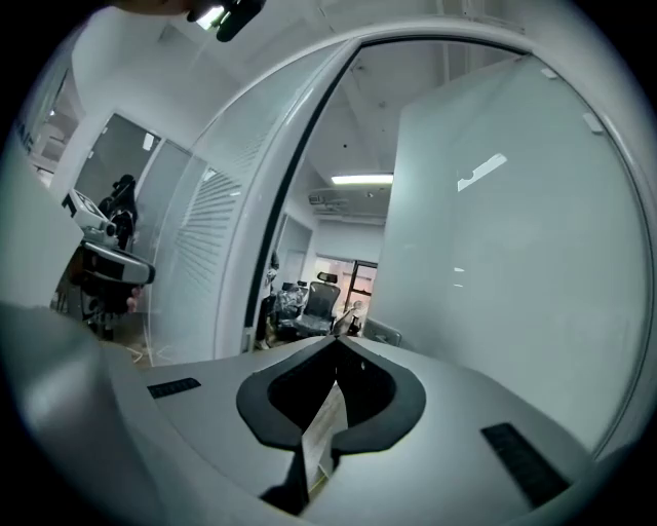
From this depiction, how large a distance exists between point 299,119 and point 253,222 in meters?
0.282

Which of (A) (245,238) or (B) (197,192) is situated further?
(B) (197,192)

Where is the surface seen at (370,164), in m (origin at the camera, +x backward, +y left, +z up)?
(-2.761, -0.782, 1.915)

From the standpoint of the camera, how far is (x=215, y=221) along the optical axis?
34.5cm

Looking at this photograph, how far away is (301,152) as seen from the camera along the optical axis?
0.997 feet

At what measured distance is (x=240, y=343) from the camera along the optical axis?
0.254 m

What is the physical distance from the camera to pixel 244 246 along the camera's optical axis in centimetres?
26.6

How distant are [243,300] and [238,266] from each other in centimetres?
6.4

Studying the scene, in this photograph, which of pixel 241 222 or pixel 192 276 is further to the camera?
pixel 192 276

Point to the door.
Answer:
[492,237]

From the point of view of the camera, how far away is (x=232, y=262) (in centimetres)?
25.9

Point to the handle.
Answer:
(382,332)

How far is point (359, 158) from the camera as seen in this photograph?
8.847ft

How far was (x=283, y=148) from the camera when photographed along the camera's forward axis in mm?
288

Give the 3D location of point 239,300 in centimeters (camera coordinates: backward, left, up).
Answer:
(-25.7, 16.8, -7.3)

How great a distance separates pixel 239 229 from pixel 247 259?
0.195 feet

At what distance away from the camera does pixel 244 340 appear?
0.855 feet

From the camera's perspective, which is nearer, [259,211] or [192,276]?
[259,211]

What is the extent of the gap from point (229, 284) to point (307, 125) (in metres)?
0.396
